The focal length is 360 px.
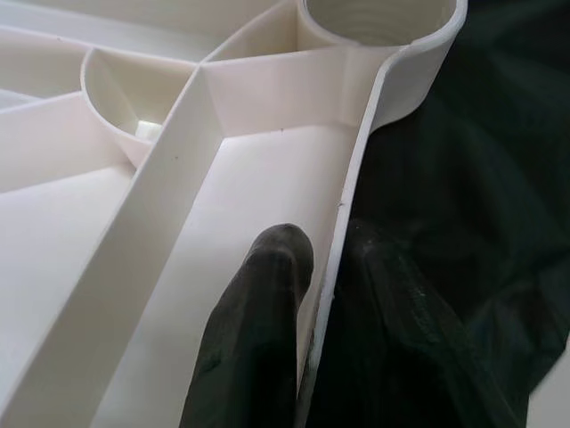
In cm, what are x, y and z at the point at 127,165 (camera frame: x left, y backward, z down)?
(6.6, -14.9, -2.0)

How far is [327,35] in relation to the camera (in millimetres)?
129

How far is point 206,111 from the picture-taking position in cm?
13.6

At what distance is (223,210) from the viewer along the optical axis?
0.143 meters

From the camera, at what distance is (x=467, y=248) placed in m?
0.115

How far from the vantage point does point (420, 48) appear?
0.117 m

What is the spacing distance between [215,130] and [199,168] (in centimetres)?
1.7

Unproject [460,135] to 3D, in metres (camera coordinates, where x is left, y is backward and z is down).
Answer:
(-0.065, -0.136, -0.029)

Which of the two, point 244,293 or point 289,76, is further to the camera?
point 289,76

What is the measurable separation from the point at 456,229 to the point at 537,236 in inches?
0.93

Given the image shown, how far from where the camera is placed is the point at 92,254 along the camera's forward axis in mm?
101

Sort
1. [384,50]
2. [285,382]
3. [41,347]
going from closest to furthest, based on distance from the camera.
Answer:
[285,382] → [41,347] → [384,50]

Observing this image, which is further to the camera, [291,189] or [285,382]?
[291,189]

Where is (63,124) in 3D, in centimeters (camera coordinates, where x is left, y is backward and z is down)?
(7.9, -12.6, -3.1)

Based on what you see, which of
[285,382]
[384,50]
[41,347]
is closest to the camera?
[285,382]

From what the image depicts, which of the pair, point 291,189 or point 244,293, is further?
point 291,189

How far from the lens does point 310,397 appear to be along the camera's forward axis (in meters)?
0.068

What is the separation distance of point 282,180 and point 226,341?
8.8 centimetres

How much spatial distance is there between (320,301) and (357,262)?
0.011 m

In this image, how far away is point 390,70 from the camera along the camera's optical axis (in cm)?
11.1

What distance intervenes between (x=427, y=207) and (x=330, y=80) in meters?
0.057

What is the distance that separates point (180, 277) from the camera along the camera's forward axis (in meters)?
0.132

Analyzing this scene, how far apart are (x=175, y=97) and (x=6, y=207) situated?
3.18 inches
